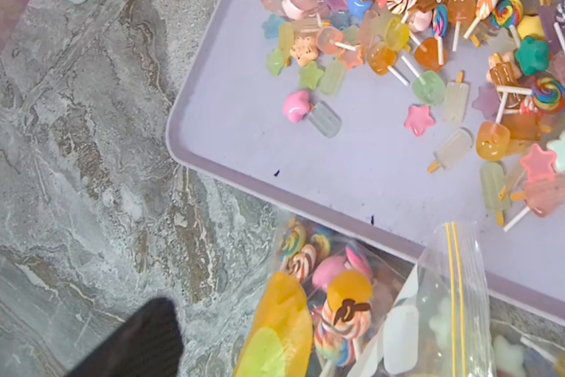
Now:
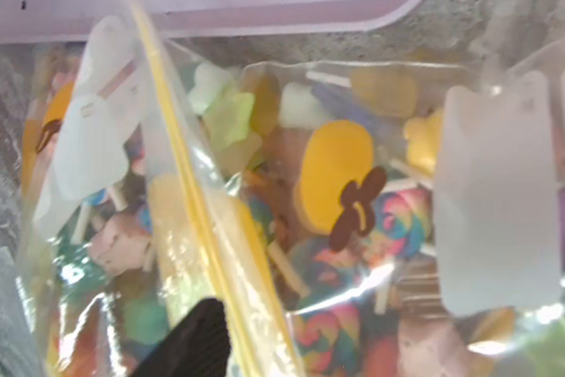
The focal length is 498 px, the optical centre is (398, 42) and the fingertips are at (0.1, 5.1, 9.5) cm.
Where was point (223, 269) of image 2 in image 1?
out of view
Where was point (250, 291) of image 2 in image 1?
out of view
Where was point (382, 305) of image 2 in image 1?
out of view
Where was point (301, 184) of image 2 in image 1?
out of view
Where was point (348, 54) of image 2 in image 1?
[545, 333]
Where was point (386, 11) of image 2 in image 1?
out of view
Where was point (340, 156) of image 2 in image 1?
out of view
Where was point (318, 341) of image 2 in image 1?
out of view
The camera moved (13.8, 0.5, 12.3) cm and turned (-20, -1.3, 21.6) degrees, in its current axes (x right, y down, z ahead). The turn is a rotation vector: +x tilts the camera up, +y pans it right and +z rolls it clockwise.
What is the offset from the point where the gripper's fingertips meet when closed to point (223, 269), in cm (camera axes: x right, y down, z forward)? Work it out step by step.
In image 1: out of view, so can't triangulate
Estimated depth ≈ 14.4 cm
Right of the camera ≈ -5.1 cm
Down from the camera ≈ 6.1 cm
From the fingertips = (right, down, depth) - fingertips = (-5.1, 6.1, 14.4) - (0.1, 5.1, 9.5) = (-5.2, 1.0, 4.9) cm
Between the fingers? no
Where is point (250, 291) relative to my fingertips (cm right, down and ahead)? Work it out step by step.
In image 1: out of view, so can't triangulate
Estimated depth ≈ 13.9 cm
Right of the camera ≈ -4.2 cm
Down from the camera ≈ 6.5 cm
From the fingertips = (right, down, depth) - fingertips = (-4.2, 6.5, 13.9) - (0.1, 5.1, 9.5) = (-4.3, 1.4, 4.4) cm
Between the fingers? no
